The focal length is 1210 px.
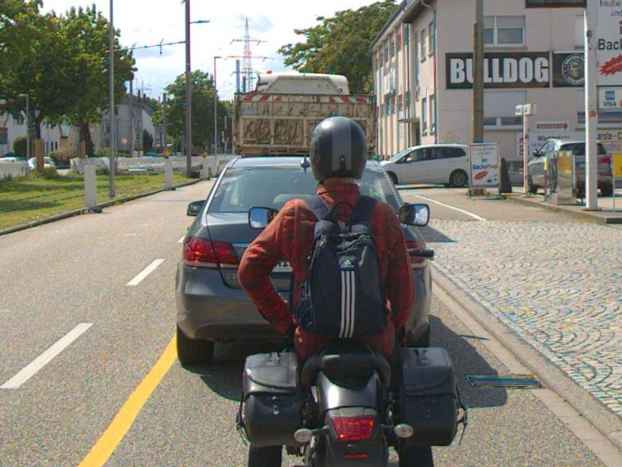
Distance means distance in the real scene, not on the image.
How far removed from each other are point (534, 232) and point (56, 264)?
337 inches

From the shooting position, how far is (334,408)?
4.60 m

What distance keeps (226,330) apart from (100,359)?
166 cm

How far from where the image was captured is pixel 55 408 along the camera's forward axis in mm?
7430

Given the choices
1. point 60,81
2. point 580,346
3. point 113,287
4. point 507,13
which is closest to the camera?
point 580,346

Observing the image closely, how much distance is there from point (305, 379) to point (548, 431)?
236 cm

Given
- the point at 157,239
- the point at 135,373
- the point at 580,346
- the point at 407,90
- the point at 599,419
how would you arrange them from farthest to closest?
the point at 407,90
the point at 157,239
the point at 580,346
the point at 135,373
the point at 599,419

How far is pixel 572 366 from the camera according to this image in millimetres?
8662

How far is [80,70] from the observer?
74.0 meters

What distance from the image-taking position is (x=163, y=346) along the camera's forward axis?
986cm

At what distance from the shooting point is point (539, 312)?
37.3 ft

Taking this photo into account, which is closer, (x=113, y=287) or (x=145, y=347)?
(x=145, y=347)

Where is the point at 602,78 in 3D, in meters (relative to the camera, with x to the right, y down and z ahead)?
(6.19, -3.14, 25.51)

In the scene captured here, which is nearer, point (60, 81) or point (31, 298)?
point (31, 298)

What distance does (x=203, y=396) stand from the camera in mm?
7808

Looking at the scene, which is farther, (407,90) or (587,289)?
(407,90)

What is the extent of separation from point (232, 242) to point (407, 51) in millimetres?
55845

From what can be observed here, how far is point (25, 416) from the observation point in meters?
7.16

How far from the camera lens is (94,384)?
322 inches

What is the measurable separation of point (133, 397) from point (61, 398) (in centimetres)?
48

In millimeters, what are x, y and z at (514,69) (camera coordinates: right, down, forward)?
(8359, -6416, 49359)

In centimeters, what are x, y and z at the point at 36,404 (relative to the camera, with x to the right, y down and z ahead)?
(-167, 98, 747)

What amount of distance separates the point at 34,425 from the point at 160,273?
26.8 ft
